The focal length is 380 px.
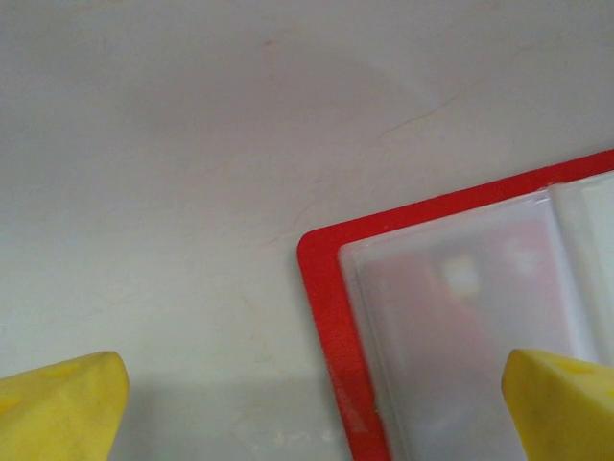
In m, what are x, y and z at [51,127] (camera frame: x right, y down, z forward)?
(-0.080, -0.032, 0.116)

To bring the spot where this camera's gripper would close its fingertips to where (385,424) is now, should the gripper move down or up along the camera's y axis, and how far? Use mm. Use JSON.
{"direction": "down", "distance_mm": 24}

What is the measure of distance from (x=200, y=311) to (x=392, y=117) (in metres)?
0.084

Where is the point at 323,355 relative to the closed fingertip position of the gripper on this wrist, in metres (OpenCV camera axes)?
(0.003, 0.003, 0.021)

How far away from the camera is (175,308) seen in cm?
11.6

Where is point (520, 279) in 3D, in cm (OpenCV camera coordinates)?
(6.5, 1.5, 11.4)

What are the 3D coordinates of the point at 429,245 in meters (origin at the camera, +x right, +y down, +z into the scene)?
(0.037, 0.005, 0.115)

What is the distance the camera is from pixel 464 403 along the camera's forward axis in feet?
0.376

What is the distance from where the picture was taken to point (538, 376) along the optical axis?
80mm

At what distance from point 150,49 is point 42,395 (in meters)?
0.099

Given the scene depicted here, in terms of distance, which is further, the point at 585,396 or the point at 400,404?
the point at 400,404

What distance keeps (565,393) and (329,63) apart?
10.3 centimetres

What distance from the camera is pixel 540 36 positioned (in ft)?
0.380

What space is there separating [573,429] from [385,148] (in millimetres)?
82

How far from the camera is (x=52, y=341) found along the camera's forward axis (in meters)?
0.116

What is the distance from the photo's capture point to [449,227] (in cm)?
11.4

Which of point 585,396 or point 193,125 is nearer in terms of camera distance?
point 585,396

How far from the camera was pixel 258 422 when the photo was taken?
11.5 cm

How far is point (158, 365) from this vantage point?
115 mm

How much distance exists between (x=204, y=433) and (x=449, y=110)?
0.409ft

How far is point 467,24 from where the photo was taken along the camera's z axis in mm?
116

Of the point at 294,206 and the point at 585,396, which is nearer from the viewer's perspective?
the point at 585,396

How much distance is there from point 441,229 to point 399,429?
62 millimetres

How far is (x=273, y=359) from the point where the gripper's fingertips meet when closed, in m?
0.025

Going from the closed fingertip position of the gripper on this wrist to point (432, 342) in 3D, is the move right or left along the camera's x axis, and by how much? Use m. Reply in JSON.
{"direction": "right", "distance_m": 0.036}
